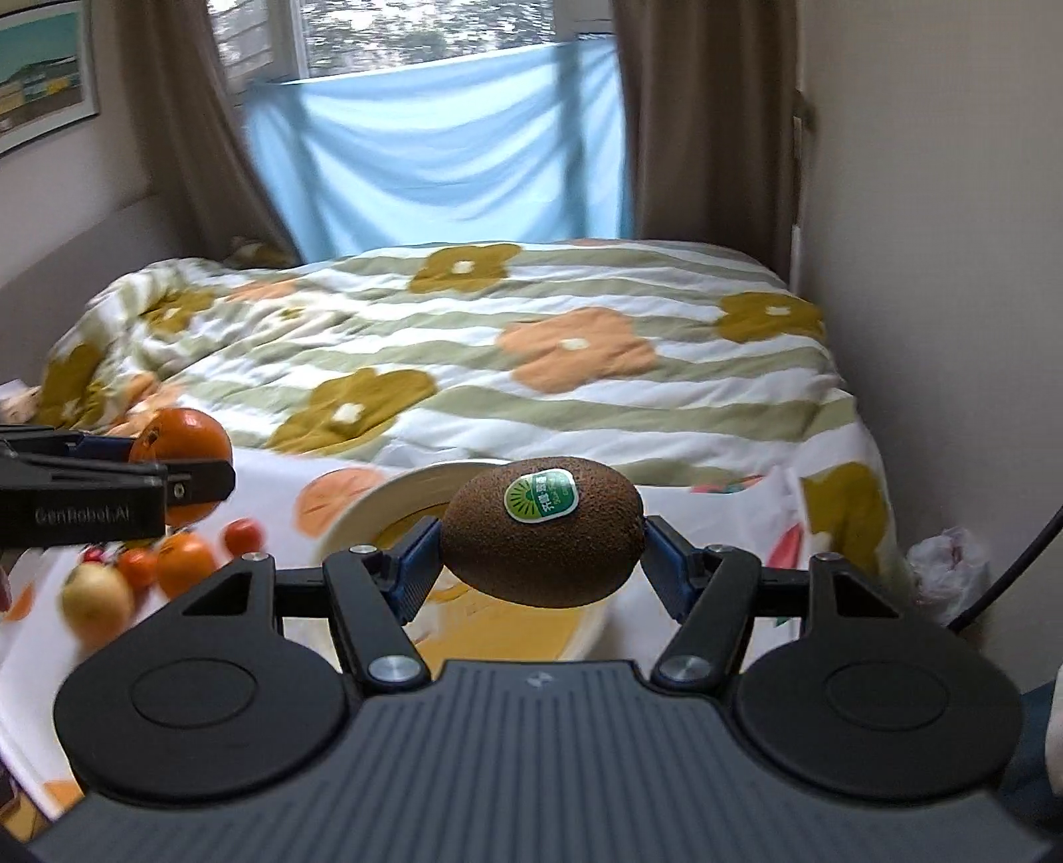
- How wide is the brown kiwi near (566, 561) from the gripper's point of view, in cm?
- 5.3 cm.
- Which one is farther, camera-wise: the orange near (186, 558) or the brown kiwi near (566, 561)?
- The orange.
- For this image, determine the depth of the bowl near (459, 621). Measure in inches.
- 11.5 in.
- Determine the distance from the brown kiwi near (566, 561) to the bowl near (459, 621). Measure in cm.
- 20.8 cm.
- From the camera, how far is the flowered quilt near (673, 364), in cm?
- 82.7 cm.
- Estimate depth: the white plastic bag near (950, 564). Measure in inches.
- 20.1 in.
